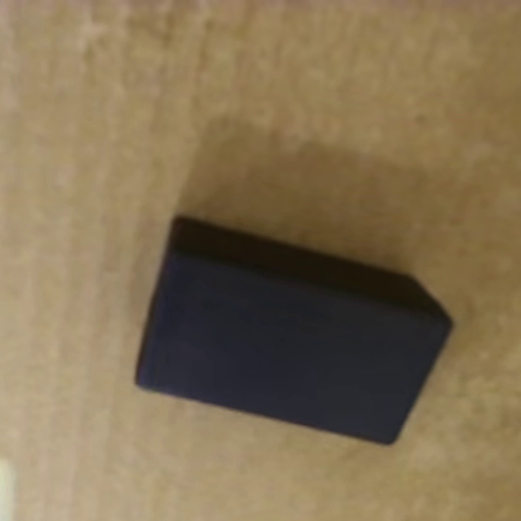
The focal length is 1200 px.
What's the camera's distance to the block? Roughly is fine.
about 14cm
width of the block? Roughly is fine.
about 2cm
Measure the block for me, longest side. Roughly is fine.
about 3cm
